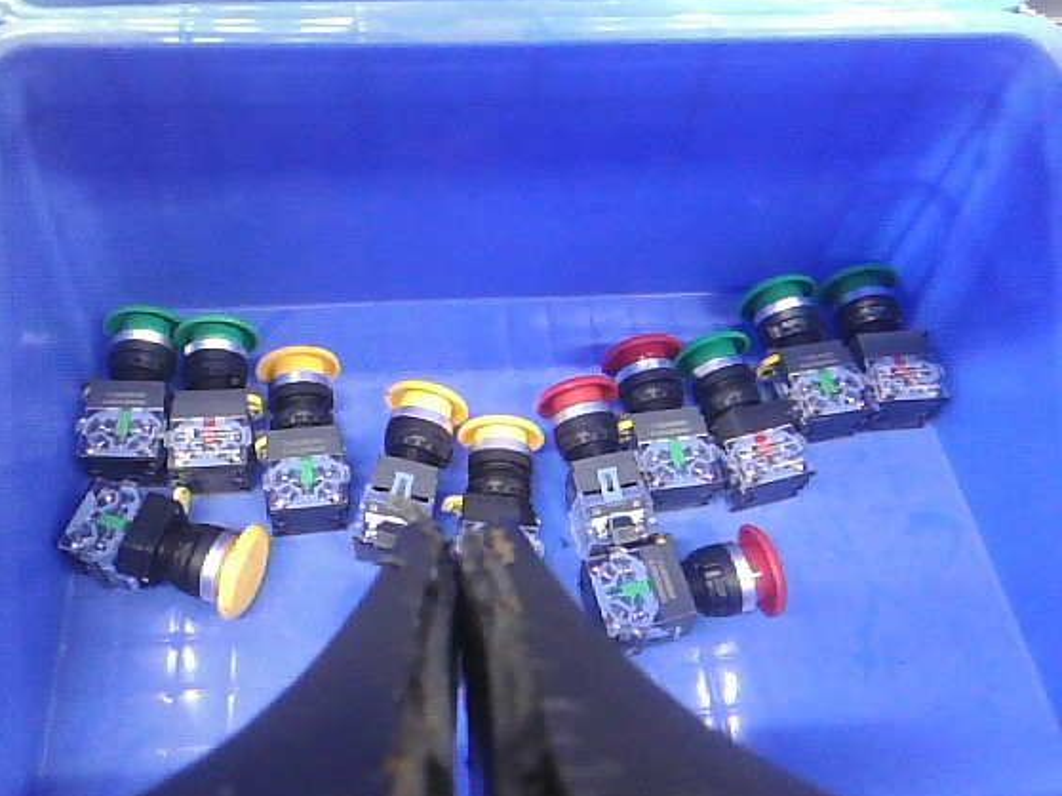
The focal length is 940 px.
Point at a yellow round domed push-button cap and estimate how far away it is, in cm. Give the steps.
Position in the image: (238, 579)
Opposite edges: (225, 615), (260, 527)
Span in the image = √((260 - 225)² + (615 - 527)²) = 95 px
Real span ≈ 3.6 cm
Distance from the camera = focal length × real span / span in the image = 940 × 3.6 / 95 = 35.6 cm
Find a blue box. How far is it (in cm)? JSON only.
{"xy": [459, 214], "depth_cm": 42.8}
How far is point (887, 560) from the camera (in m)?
0.417
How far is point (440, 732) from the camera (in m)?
0.075
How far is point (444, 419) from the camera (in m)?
0.408
